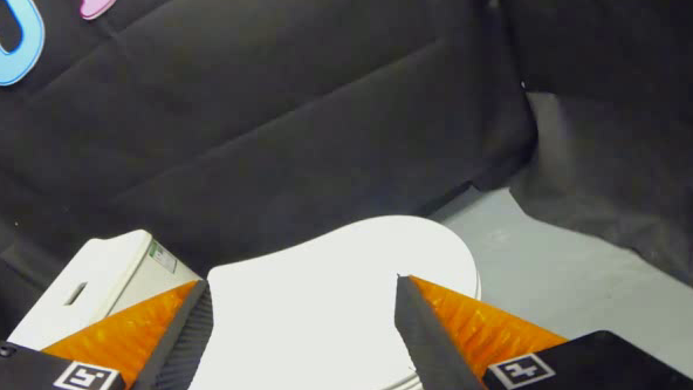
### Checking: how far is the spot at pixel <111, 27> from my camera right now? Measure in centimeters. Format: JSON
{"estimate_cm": 67.3}

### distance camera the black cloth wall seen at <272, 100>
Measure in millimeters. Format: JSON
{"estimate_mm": 812}

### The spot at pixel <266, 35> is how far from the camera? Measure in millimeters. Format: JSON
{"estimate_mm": 733}

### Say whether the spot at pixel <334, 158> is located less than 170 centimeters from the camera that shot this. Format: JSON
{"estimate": true}

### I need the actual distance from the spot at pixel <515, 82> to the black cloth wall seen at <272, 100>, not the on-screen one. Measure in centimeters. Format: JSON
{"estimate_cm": 64.7}

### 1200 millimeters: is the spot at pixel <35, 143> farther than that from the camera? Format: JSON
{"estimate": false}

